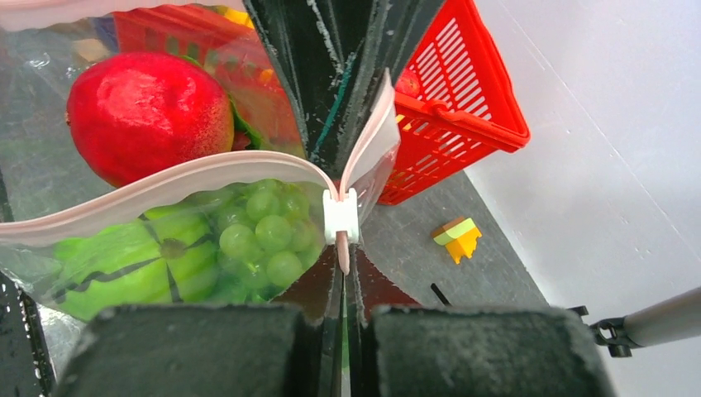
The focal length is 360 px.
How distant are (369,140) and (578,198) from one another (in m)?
0.650

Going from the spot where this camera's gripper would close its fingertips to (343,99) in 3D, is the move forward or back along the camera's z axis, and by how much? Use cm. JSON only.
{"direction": "back", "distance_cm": 3.4}

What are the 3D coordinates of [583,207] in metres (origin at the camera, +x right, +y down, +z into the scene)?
(0.415, 0.013, 0.628)

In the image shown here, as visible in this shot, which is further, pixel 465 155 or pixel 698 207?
pixel 698 207

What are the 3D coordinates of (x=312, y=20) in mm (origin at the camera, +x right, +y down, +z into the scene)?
(-11, -56, 112)

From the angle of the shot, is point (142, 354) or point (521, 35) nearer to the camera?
point (142, 354)

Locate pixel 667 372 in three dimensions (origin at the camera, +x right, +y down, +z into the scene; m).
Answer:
(0.525, 0.284, 0.585)

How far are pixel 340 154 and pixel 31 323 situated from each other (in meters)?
0.359

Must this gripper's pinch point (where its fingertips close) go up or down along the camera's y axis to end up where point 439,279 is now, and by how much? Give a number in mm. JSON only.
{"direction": "down", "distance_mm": 112}

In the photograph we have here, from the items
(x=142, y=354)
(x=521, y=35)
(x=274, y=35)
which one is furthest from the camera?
(x=521, y=35)

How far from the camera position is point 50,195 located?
1.200 feet

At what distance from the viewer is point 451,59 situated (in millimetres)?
554

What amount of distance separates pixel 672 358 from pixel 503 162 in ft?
1.379

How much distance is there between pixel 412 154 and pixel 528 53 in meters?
0.383

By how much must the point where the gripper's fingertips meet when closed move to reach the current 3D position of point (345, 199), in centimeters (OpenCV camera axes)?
(0.0, -1.7, -2.2)

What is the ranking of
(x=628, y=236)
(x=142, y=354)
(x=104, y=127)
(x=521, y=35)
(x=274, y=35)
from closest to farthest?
1. (x=142, y=354)
2. (x=274, y=35)
3. (x=104, y=127)
4. (x=628, y=236)
5. (x=521, y=35)

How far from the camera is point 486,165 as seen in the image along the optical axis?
74.5 cm

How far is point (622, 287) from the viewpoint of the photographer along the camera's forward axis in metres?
0.607

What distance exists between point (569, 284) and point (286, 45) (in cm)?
73.4

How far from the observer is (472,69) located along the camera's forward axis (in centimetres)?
51.1

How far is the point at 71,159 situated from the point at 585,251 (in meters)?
0.786

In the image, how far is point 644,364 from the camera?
606 millimetres

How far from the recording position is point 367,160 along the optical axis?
0.127m

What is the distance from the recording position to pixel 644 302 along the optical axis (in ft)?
1.932

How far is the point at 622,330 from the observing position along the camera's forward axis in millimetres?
356

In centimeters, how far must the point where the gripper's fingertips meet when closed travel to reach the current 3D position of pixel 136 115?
10.9
